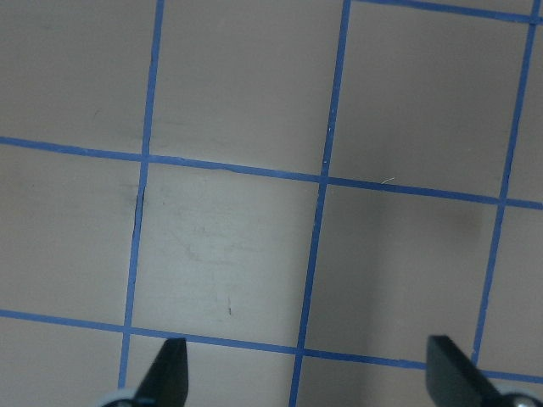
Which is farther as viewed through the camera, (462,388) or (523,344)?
(523,344)

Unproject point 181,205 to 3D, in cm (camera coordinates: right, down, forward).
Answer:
(-12.5, 0.1, 53.1)

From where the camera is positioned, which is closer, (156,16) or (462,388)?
(462,388)

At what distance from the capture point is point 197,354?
0.55 meters

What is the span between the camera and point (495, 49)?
0.51 metres

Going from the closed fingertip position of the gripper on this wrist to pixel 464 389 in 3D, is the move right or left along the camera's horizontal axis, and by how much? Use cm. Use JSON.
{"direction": "right", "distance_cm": 4.4}

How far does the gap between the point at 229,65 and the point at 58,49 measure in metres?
0.23

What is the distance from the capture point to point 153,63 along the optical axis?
0.52 meters

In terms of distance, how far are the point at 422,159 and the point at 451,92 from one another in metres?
0.10

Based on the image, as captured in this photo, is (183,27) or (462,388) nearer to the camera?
(462,388)

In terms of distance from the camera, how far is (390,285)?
1.763ft

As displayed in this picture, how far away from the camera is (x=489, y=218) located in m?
0.53

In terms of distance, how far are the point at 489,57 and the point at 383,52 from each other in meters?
0.14

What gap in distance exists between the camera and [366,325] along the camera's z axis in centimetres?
54.2

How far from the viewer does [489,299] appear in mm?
538

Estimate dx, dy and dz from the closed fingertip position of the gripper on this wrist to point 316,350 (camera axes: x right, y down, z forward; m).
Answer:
(0.047, 0.144, 0.385)

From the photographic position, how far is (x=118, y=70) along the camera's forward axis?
1.699 feet

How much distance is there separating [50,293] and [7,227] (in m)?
0.11

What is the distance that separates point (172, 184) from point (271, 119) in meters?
0.16

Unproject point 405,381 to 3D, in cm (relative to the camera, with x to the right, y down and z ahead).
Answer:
(18.3, 24.6, 54.7)

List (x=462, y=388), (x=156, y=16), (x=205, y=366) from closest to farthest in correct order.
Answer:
(x=462, y=388)
(x=156, y=16)
(x=205, y=366)

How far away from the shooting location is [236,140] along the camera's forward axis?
1.720 ft

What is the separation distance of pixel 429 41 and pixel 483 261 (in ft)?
0.99

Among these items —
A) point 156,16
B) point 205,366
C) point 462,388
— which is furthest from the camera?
point 205,366

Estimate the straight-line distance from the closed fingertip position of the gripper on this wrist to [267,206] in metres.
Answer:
0.38

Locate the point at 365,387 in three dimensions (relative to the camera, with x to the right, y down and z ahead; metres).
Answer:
(0.128, 0.255, 0.548)

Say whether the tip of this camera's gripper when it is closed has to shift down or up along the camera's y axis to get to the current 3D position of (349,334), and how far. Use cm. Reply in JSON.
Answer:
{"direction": "down", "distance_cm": 12.1}
